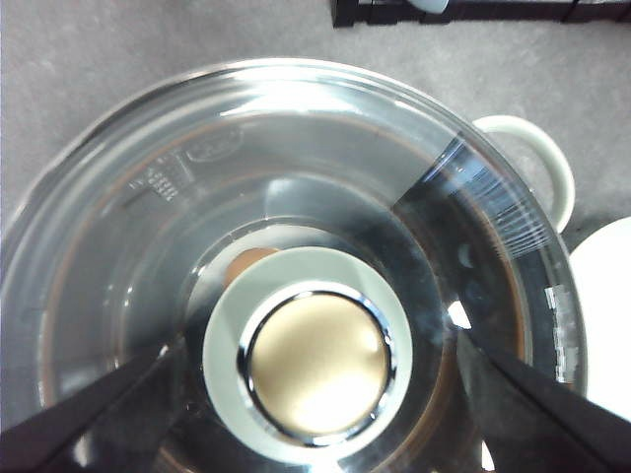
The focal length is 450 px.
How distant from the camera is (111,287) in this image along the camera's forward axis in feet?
0.72

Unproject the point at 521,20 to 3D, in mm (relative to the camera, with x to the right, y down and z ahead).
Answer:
(159, -178, 372)

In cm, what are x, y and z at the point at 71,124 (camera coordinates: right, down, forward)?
(-18.1, -7.8, 31.7)

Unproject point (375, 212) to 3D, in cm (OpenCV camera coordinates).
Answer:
(2.9, -1.5, 27.9)

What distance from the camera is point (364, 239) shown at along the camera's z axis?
0.29 metres

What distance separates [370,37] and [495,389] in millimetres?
316

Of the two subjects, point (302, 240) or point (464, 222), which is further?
point (302, 240)

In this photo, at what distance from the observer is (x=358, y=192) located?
0.27 metres

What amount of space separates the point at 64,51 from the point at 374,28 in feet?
0.76

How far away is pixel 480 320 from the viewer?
0.802ft

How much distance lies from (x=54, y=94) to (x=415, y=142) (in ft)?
0.87

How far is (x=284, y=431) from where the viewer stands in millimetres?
125

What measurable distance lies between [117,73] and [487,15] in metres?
0.29

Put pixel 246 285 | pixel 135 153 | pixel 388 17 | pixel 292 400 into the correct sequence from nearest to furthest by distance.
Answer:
pixel 292 400 < pixel 246 285 < pixel 135 153 < pixel 388 17

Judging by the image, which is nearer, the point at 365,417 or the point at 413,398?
the point at 365,417

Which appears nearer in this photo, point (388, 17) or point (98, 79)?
point (98, 79)

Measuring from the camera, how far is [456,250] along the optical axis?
0.804ft

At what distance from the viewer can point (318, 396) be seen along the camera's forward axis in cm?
12.5

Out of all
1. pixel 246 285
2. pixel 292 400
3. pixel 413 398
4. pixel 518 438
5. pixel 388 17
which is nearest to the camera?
pixel 518 438

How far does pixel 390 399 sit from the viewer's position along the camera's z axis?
0.15 m

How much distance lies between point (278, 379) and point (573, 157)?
33.4 centimetres

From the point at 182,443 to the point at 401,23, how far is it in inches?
13.22

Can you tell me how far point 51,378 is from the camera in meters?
0.18
